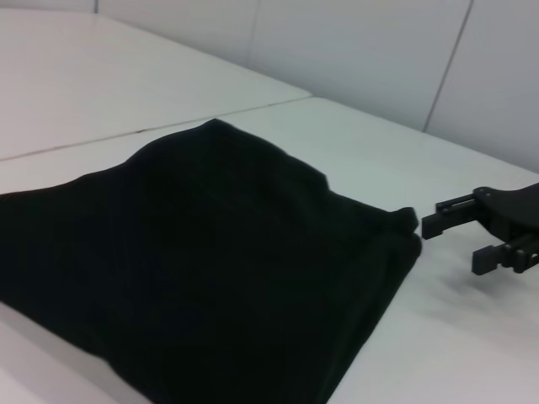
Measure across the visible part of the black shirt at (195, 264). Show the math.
Physical span ≈ 26.8 cm
Edges: (33, 190), (364, 343)
Apparent span = √((364 − 33)² + (343 − 190)²) = 365 px
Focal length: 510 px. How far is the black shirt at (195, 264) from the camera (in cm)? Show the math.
Distance = focal length × physical span ÷ apparent span = 510 × 26.8 ÷ 365 = 37.4 cm
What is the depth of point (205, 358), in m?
0.28
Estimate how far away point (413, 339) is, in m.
0.34
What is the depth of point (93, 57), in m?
0.78
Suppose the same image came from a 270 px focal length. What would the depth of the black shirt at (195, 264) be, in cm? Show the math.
Distance = focal length × physical span ÷ apparent span = 270 × 26.8 ÷ 365 = 19.8 cm
